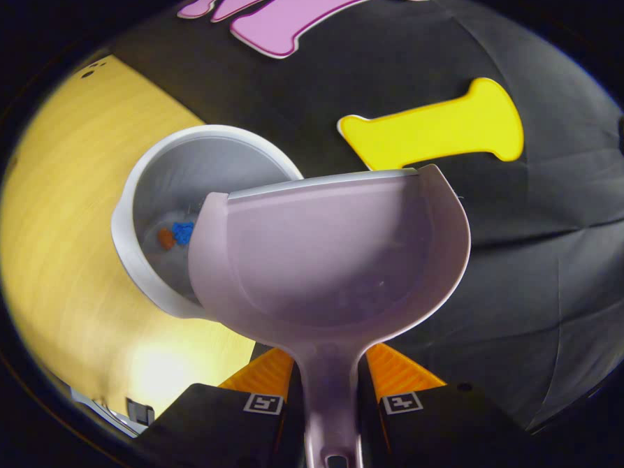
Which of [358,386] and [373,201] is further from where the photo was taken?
[373,201]

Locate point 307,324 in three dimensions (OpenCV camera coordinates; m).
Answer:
(-0.004, 0.073, 0.147)

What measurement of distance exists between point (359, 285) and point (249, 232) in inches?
3.92

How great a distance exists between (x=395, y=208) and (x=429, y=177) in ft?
0.15

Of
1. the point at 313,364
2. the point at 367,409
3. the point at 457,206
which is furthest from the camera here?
the point at 457,206

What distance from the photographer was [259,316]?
0.15 m

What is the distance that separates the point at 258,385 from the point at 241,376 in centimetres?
1.3

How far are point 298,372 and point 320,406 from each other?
0.02 metres

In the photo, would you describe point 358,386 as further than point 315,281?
No

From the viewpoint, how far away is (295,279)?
165 mm

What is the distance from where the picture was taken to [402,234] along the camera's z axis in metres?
0.16

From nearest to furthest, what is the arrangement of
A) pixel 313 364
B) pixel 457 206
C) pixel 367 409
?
pixel 367 409, pixel 313 364, pixel 457 206

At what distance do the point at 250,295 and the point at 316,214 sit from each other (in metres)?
0.09

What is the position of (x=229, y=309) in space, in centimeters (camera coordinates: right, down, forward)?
(-5.7, 5.7, 13.7)

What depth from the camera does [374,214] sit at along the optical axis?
16.9 centimetres

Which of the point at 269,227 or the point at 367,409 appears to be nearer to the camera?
the point at 367,409

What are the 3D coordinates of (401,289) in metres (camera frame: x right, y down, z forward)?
(0.065, 0.046, 0.149)

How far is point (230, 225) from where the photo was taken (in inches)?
7.25

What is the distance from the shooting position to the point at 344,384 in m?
0.09

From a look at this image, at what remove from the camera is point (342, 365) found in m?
0.10

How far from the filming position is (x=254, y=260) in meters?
0.17

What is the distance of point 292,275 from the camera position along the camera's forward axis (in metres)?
0.17

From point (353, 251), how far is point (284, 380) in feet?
0.37
